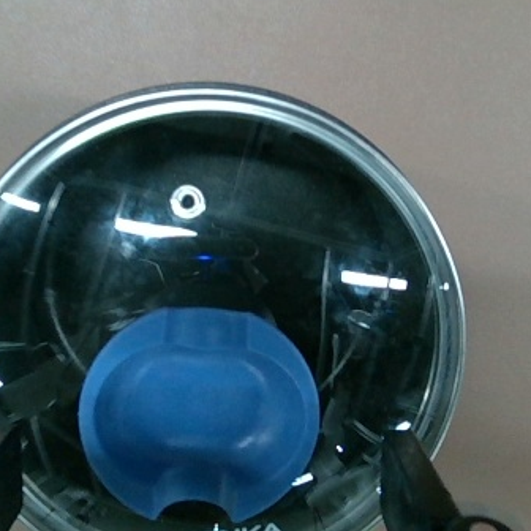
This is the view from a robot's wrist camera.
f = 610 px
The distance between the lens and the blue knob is 0.148 m.
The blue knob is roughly 0.061 m across.
